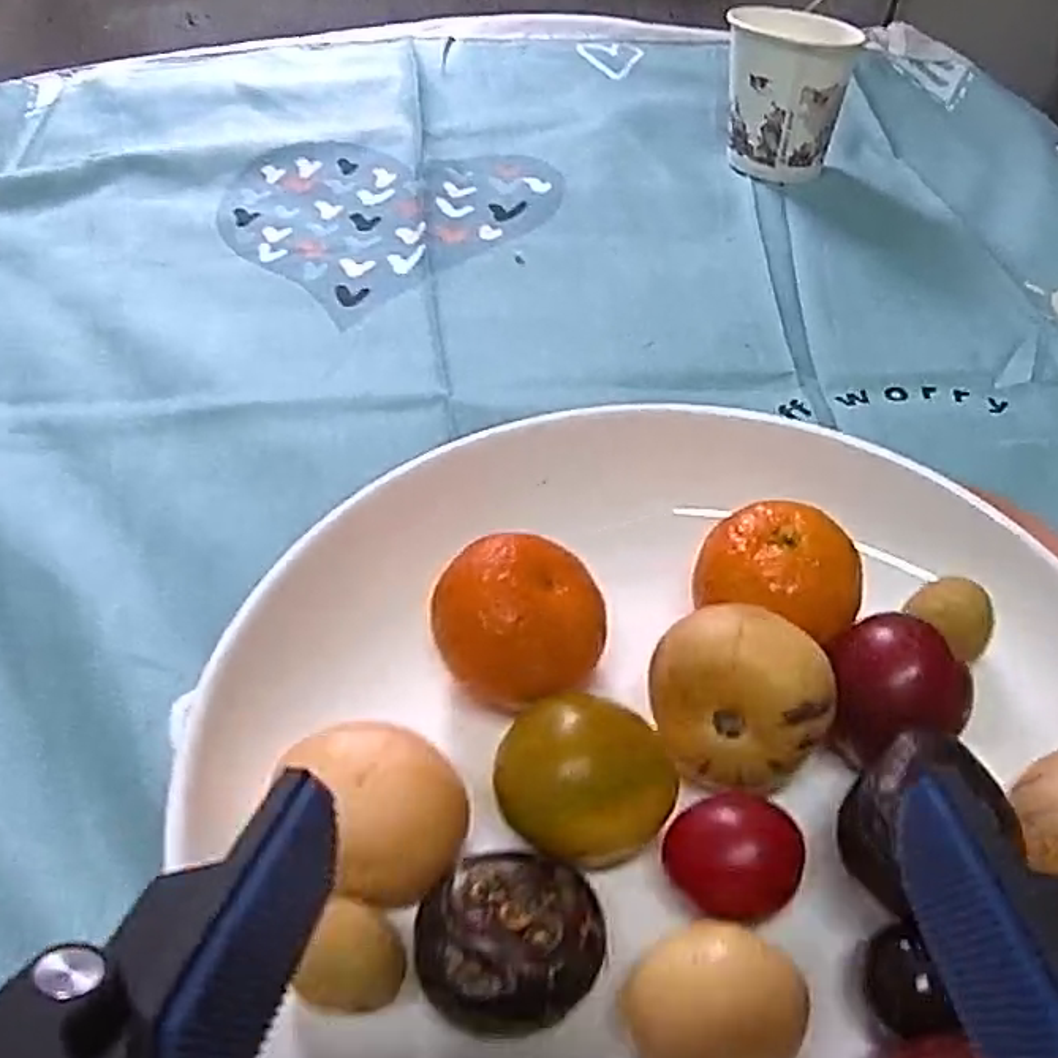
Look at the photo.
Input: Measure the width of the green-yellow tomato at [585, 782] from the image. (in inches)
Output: 1.6 inches
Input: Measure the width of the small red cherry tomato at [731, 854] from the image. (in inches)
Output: 1.2 inches
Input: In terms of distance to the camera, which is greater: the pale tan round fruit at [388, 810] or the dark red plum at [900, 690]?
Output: the dark red plum
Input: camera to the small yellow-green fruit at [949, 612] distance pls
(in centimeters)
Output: 25.0 centimeters
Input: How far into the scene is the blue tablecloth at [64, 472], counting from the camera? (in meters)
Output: 0.296 meters
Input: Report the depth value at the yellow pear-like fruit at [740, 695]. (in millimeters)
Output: 218 millimeters
